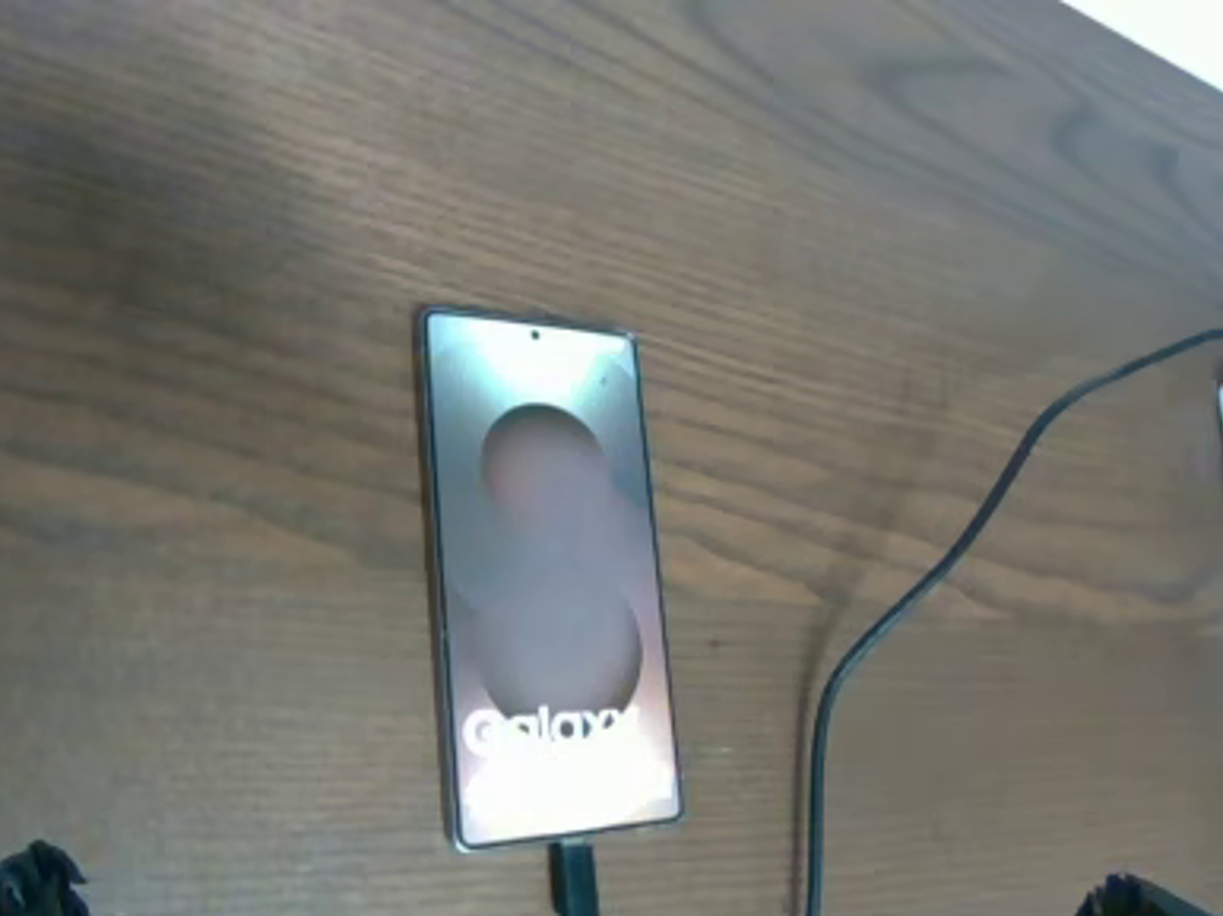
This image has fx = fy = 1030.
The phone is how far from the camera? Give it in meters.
It's roughly 0.32 metres from the lens.
